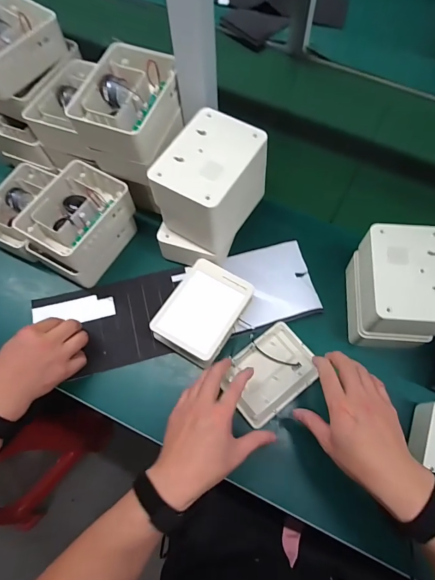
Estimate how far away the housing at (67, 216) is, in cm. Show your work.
Edges: (116, 178), (46, 265)
Actual size ≈ 17.7 cm
Size in the image = √((116 − 46)² + (265 − 178)²) = 112 px
Focal length ≈ 340 px
Depth = focal length × actual size / size in the image = 340 × 17.7 / 112 = 53.7 cm
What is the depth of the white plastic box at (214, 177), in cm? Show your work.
Edges: (211, 108), (211, 261)
Actual size ≈ 21.6 cm
Size in the image = 261 − 108 = 153 px
Depth = focal length × actual size / size in the image = 340 × 21.6 / 153 = 48.0 cm
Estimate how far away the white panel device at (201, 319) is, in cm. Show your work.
Edges: (226, 270), (175, 351)
Actual size ≈ 14.4 cm
Size in the image = √((226 − 175)² + (351 − 270)²) = 96 px
Depth = focal length × actual size / size in the image = 340 × 14.4 / 96 = 51.0 cm
